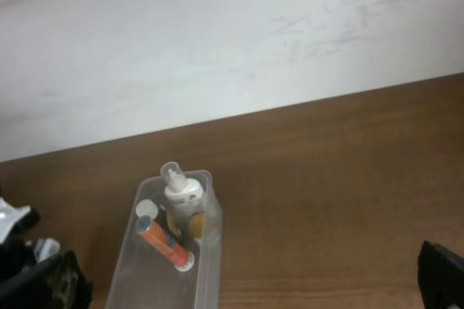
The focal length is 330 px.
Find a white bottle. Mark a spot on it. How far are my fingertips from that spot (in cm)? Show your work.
Where the fingertips would meet: pixel (235, 267), depth ≈ 9.5 cm
White bottle: pixel (183, 189), depth ≈ 52.6 cm
Forward = object depth - fingertip depth = 52.6 - 9.5 = 43.1 cm
Right of the fingertips ≈ -8.3 cm
Down from the fingertips ≈ 3.2 cm
Total distance = sqrt(forward^2 + right^2 + down^2) = sqrt(43.1^2 + (-8.3)^2 + 3.2^2) = 44.0 cm
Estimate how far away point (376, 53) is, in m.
0.635
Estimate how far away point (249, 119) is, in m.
0.745
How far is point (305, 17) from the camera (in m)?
0.584
